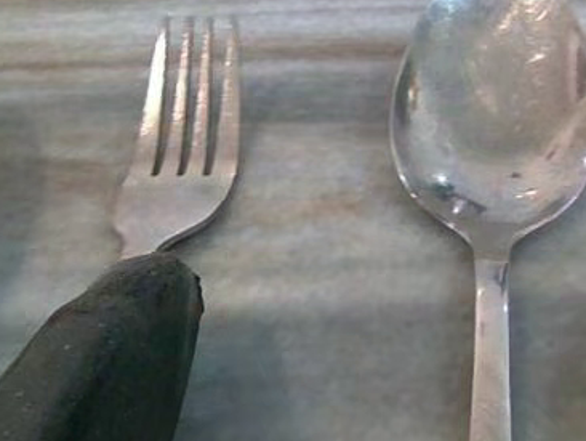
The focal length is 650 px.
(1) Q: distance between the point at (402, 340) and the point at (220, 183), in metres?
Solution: approximately 0.053 metres
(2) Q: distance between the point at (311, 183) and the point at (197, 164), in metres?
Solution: approximately 0.025 metres
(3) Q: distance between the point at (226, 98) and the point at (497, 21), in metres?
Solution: approximately 0.064 metres
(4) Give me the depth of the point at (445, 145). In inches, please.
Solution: approximately 4.6 inches
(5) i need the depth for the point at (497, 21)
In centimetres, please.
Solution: approximately 12.0 centimetres
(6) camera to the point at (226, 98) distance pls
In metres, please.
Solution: approximately 0.155 metres
